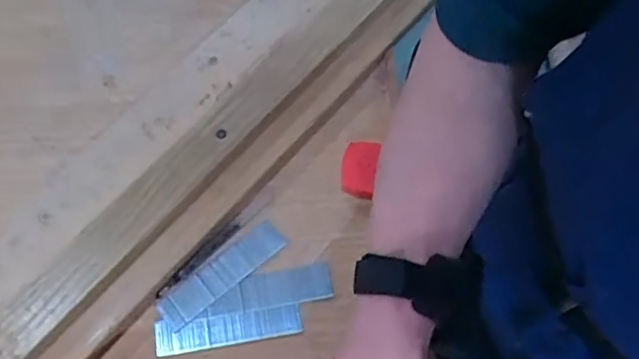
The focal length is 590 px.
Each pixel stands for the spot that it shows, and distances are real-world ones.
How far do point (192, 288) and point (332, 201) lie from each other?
14.1 centimetres

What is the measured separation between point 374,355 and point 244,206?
7.35 inches

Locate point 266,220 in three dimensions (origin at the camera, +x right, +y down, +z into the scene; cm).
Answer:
(-4.5, 3.5, 50.4)

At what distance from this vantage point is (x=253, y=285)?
0.487 metres

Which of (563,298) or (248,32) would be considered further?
(248,32)

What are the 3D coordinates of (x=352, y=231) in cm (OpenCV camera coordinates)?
(2.8, 4.4, 50.4)

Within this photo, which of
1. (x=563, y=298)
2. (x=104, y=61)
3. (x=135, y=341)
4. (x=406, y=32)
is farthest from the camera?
(x=406, y=32)

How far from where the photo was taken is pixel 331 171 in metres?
0.528

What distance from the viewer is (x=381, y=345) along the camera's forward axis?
363 mm

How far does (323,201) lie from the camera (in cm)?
51.7

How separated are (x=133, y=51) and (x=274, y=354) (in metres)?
0.296

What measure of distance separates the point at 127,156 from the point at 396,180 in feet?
0.835

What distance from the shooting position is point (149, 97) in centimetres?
53.1

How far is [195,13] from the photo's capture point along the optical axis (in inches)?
21.46

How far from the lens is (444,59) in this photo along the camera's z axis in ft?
1.230

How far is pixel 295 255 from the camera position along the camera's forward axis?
49.8cm

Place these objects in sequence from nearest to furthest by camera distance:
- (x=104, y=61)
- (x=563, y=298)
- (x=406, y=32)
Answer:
1. (x=563, y=298)
2. (x=104, y=61)
3. (x=406, y=32)

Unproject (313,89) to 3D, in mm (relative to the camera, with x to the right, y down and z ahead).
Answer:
(-5, -80, 525)

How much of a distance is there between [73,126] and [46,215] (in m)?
0.087

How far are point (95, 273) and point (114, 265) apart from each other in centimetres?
1.5

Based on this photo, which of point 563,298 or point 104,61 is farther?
point 104,61

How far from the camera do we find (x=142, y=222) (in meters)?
0.459

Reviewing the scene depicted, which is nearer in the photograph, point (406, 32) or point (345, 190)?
point (345, 190)
